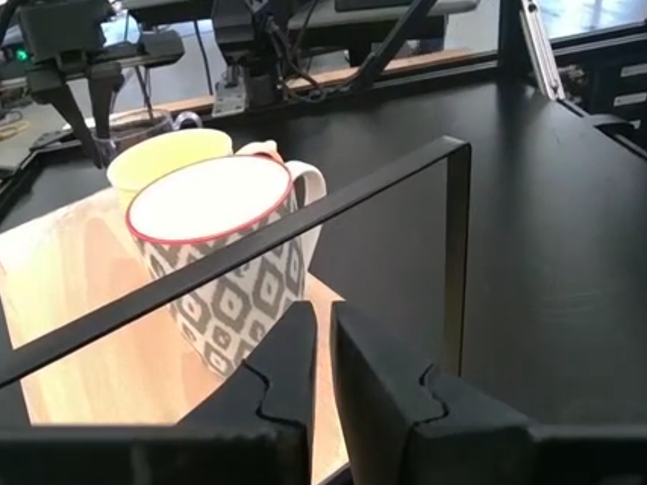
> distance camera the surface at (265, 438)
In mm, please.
Around 35mm.
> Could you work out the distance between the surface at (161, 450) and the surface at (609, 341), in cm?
Best guess: 35.0cm.
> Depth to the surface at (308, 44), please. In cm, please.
Roughly 100.2cm from the viewpoint.
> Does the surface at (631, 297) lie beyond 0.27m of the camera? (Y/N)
Y
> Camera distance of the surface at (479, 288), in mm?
About 379mm from the camera.
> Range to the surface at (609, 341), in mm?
Somewhere near 324mm.
